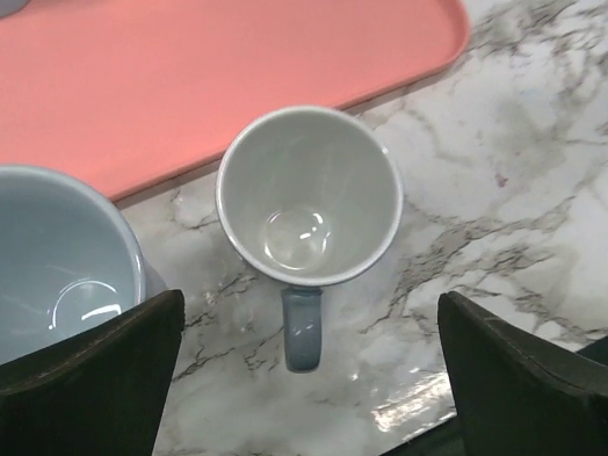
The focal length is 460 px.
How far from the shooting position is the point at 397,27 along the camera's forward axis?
0.29m

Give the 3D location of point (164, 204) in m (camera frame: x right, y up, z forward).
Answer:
(-0.075, 0.012, 0.250)

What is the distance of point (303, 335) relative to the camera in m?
0.17

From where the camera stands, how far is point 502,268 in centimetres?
25.7

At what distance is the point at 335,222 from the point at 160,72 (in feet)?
0.44

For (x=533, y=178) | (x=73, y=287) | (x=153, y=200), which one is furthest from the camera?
(x=533, y=178)

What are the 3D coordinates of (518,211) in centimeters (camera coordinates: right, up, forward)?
(12.9, 1.0, 26.7)

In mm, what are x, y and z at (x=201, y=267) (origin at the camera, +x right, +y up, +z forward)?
(-54, -21, 243)

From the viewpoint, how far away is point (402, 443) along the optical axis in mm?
228

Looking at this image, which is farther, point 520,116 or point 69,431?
point 520,116

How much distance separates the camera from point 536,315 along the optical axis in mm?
251

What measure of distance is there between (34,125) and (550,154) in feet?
0.99

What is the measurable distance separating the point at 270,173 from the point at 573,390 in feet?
0.52

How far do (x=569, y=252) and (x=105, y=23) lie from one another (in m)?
0.30

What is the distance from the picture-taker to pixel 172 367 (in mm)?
141

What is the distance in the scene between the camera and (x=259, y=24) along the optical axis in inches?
11.07

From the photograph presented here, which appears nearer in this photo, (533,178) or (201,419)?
(201,419)

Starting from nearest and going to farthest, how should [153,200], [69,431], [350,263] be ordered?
[69,431] < [350,263] < [153,200]

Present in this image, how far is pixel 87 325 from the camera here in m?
0.21

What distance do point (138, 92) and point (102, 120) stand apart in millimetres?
25

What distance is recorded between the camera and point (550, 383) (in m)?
0.07

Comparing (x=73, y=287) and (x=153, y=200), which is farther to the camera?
(x=153, y=200)

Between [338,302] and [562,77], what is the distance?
0.21 m
